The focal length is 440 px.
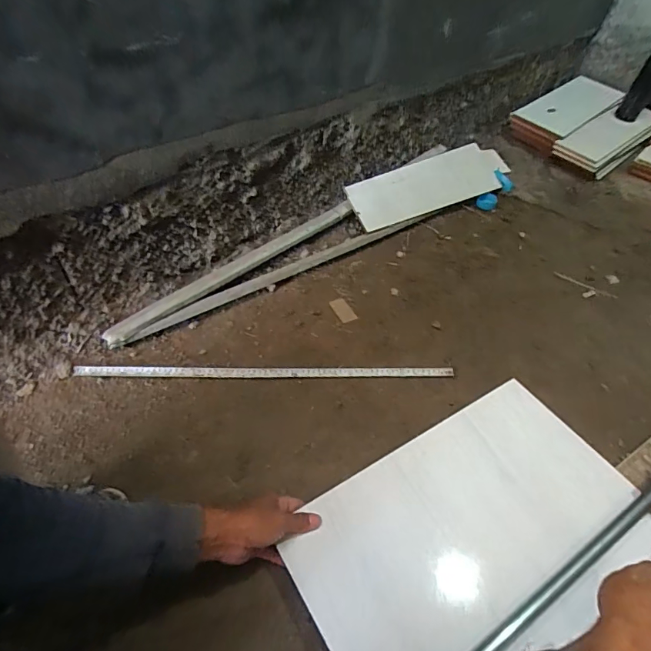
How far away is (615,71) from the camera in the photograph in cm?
173.6

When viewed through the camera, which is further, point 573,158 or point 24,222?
point 573,158

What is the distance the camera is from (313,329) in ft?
3.009

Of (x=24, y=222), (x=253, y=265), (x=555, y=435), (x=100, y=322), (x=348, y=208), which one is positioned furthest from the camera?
(x=348, y=208)

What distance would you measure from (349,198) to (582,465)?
77.2cm

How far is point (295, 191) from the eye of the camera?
103.4cm

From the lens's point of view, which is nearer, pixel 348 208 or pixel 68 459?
pixel 68 459

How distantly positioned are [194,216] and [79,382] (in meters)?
0.373

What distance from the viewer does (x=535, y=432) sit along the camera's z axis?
0.726 meters

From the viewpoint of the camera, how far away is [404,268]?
3.567ft

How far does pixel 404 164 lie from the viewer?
127.1 cm

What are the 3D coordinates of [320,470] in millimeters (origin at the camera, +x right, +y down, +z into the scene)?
(-8, 229, 695)

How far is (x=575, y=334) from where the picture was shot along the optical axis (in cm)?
95.2

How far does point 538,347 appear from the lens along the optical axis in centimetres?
90.8

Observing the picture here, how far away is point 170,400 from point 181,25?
0.579 metres

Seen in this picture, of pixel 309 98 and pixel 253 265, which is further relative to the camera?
pixel 253 265

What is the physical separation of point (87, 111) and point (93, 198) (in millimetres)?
139

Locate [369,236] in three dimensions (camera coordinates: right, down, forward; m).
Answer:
(0.112, -0.225, 1.114)

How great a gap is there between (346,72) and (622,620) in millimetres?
969

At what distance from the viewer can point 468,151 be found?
4.323ft

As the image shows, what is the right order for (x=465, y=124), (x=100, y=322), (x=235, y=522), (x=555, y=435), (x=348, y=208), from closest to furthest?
(x=235, y=522), (x=555, y=435), (x=100, y=322), (x=348, y=208), (x=465, y=124)

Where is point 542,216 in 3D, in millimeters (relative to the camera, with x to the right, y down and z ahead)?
(669, -336, 1358)

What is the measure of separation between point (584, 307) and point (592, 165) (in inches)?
25.25
